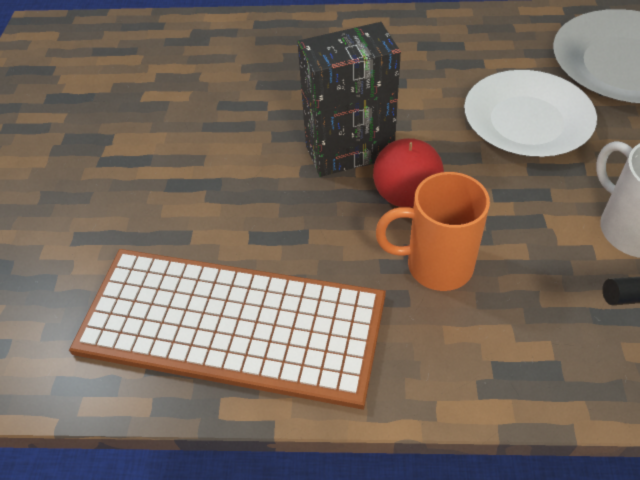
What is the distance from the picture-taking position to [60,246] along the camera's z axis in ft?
2.513

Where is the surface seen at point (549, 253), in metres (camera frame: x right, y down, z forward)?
(0.252, 0.015, 0.730)

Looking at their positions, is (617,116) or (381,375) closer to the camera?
(381,375)

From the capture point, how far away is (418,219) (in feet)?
2.120

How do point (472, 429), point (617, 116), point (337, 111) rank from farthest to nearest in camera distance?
1. point (617, 116)
2. point (337, 111)
3. point (472, 429)

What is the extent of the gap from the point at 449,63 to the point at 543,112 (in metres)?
0.156

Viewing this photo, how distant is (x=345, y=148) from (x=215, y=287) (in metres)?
0.230

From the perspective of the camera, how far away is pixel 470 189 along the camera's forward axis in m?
0.668

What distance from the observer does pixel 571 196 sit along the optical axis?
30.68 inches

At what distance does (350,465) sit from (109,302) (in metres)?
0.751

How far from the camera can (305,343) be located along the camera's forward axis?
655 mm

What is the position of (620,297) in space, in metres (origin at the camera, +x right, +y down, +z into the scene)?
(0.239, 0.046, 0.529)

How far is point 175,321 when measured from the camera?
677 millimetres

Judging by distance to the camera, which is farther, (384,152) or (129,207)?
(129,207)

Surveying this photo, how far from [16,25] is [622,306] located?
956 mm

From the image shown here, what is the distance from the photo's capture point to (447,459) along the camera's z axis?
1.285 metres

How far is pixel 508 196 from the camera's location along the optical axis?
0.783 meters
